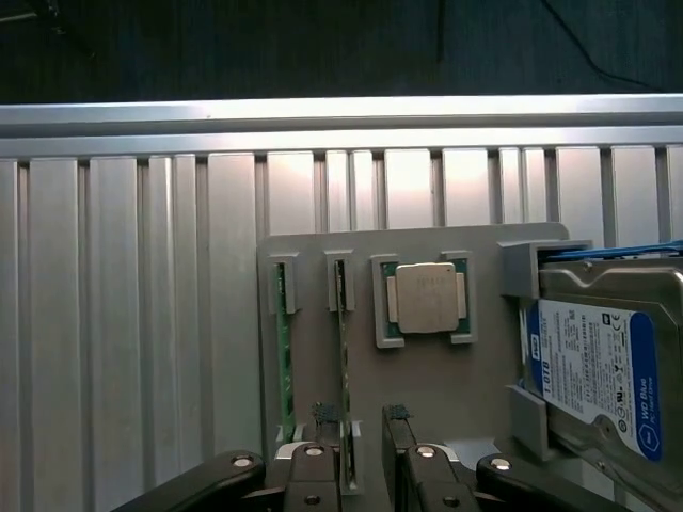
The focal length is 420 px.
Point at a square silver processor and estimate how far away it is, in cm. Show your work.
Pixel: (425, 285)
Opposite edges: (425, 264), (429, 332)
Apparent span = sqrt((429 - 425)^2 + (332 - 264)^2) = 68 px
Actual span ≈ 4.3 cm
Distance = focal length * actual span / apparent span = 420 * 4.3 / 68 = 26.6 cm
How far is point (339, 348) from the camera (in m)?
0.273
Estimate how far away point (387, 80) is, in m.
1.160
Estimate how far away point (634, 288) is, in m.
0.169
